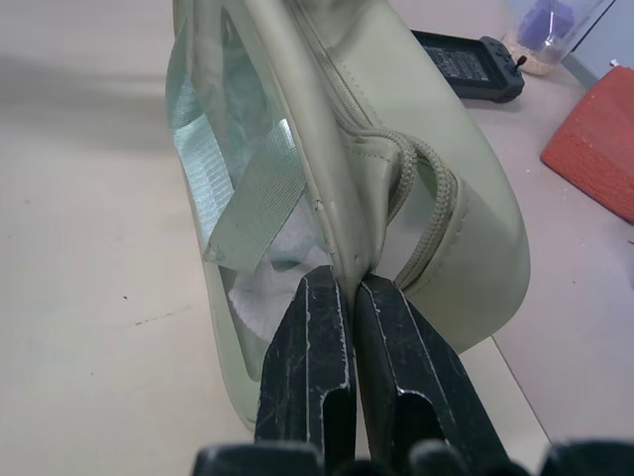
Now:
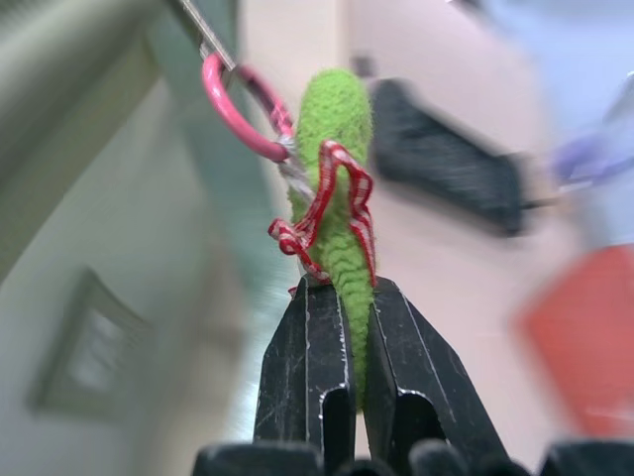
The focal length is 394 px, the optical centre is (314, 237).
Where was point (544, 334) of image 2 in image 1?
[566, 153]
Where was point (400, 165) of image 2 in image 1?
hidden
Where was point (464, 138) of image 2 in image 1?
[436, 41]
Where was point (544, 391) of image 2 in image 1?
[587, 197]
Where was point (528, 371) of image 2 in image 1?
[568, 189]
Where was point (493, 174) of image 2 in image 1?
[472, 58]
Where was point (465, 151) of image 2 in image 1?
[441, 50]
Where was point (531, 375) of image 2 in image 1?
[571, 191]
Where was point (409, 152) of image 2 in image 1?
hidden
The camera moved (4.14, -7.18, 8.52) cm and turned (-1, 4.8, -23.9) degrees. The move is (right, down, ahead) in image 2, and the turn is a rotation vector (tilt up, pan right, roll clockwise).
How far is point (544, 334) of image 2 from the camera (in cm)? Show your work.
Match in image 1: (566, 153)
Lens distortion: small
Without the rotation = (566, 153) rotated by (1, -4.8, 23.9) degrees = (536, 248)
Parallax in y = 248 − 334 = -86 px
Pixels from centre = 248 − 237 = 11 px
Depth = (focal length × move down − pixels from centre × move ahead) / parallax = (394 × (-7.18) − 11 × 8.52) / (-86) = (-2828.92 − 93.72) / (-86) = -2922.64 / (-86) = 34.0 cm
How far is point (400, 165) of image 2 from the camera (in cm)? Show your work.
Match in image 1: hidden, so can't triangulate
Depth by eye ≈ 31.8 cm
